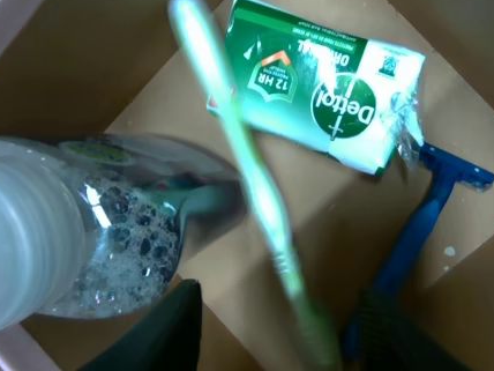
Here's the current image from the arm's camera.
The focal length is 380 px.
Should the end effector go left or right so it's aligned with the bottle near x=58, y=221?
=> Left.
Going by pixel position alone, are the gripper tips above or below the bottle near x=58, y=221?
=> Below.
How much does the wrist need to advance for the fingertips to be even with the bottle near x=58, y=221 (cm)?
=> Approximately 0.5 centimetres.
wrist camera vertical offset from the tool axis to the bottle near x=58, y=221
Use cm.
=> 1.9 centimetres up.
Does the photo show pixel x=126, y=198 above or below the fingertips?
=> Above.
